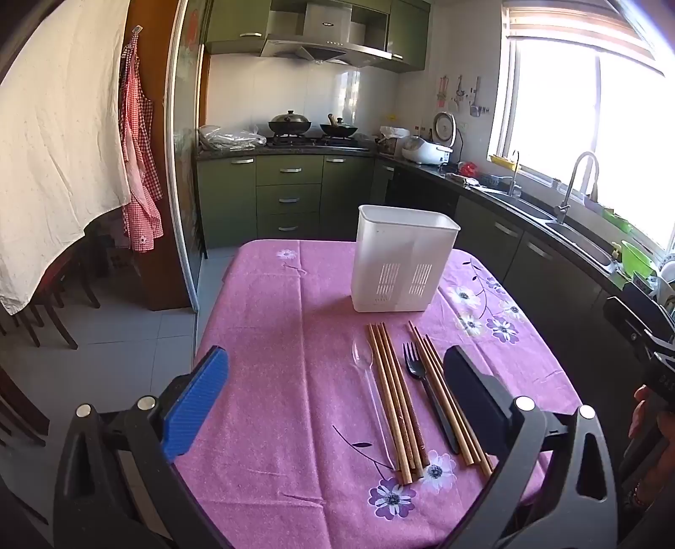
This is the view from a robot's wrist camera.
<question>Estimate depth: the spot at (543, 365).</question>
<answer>I'd say 32.3 cm.</answer>
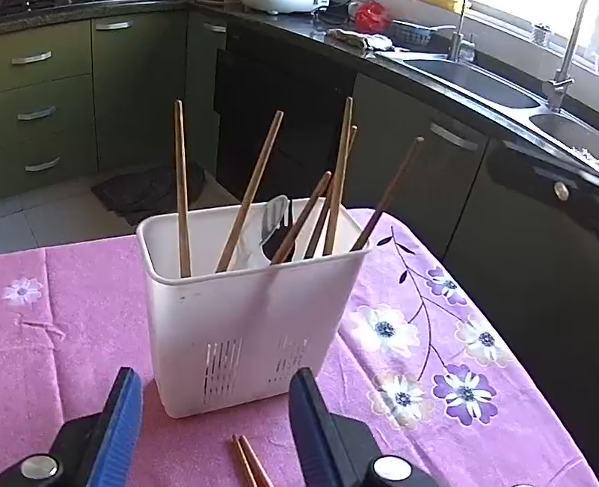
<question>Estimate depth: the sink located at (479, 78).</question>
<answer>I'd say 127.8 cm.</answer>
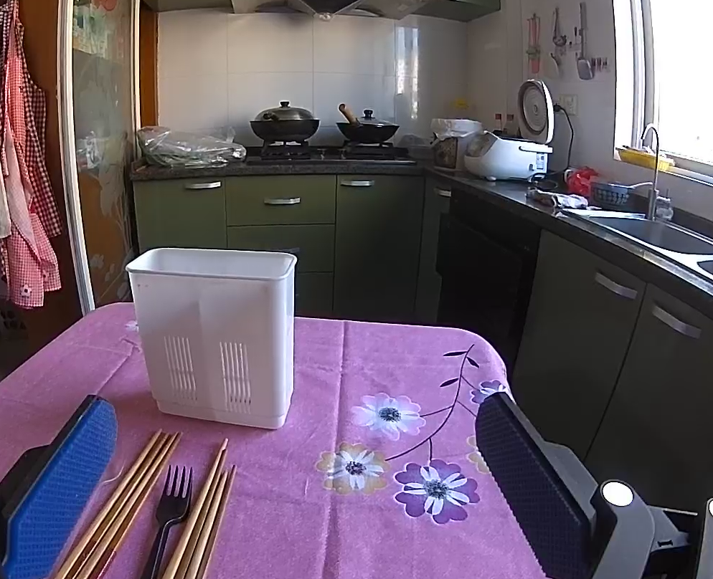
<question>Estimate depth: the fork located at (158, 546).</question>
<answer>I'd say 25.4 cm.</answer>
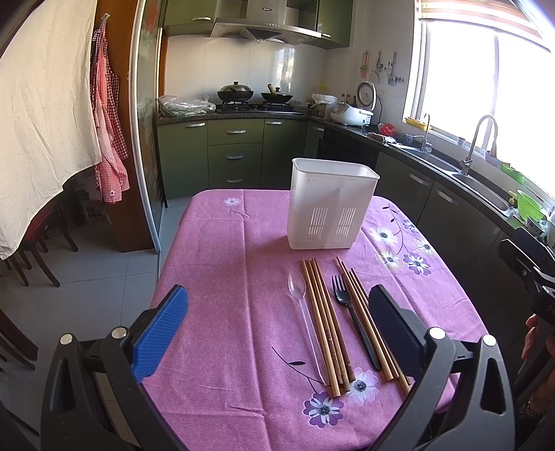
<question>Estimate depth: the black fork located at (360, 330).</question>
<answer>I'd say 27.0 cm.</answer>
